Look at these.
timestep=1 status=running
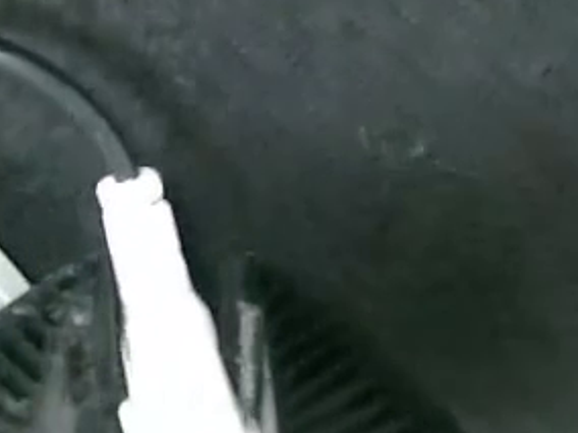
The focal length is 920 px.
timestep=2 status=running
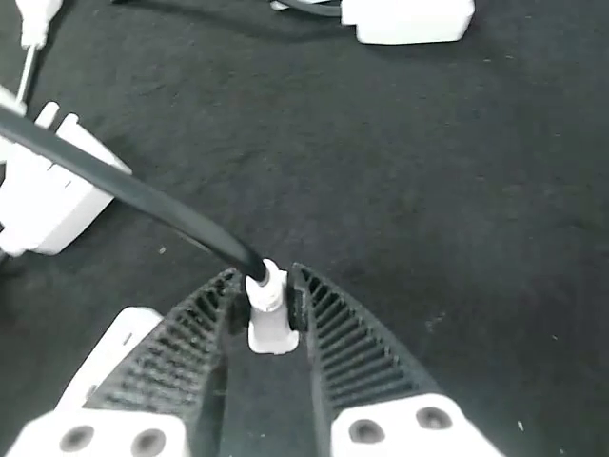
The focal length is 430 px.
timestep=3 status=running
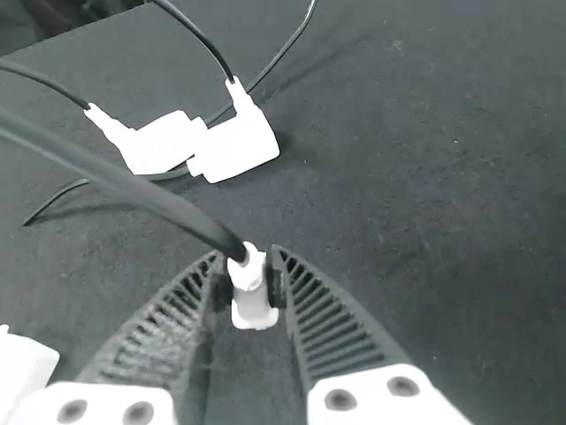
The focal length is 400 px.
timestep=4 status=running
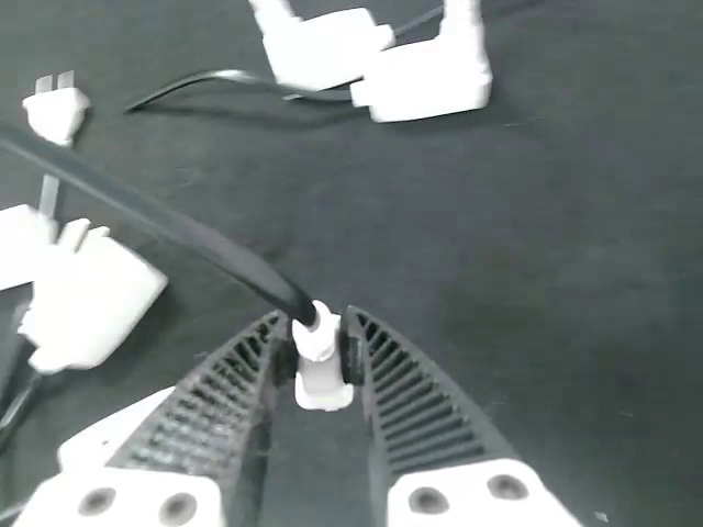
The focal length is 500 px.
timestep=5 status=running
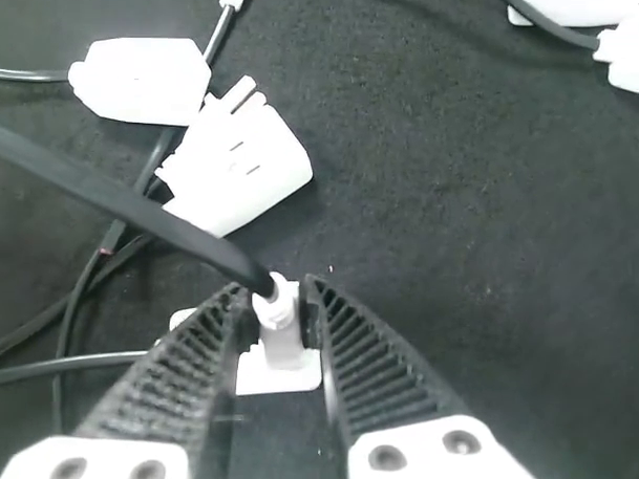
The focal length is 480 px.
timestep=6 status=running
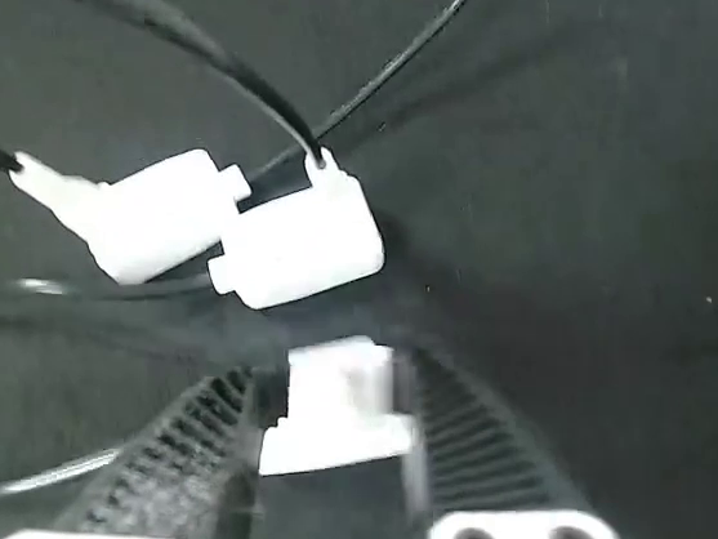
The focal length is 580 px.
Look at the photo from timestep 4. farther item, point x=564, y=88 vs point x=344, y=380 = point x=564, y=88
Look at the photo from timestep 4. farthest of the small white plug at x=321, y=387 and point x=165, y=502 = small white plug at x=321, y=387
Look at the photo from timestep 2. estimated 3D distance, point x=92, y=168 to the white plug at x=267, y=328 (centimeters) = 6.6
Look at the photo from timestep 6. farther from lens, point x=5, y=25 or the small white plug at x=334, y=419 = point x=5, y=25
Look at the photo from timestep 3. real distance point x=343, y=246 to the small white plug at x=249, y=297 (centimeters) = 9.6
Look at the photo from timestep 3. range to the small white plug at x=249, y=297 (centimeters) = 12.3
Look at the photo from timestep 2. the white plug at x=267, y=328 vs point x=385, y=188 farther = point x=385, y=188
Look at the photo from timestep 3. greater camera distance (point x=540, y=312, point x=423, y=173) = point x=423, y=173
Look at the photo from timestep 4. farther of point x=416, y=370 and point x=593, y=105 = point x=593, y=105
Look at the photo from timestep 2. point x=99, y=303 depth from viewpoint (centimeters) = 18.1
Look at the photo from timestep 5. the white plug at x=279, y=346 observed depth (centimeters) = 12.9
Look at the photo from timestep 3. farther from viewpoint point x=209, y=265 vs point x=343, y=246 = point x=343, y=246
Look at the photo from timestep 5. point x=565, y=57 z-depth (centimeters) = 19.5
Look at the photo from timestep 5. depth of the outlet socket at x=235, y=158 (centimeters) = 17.2
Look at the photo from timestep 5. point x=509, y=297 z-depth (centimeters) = 17.0
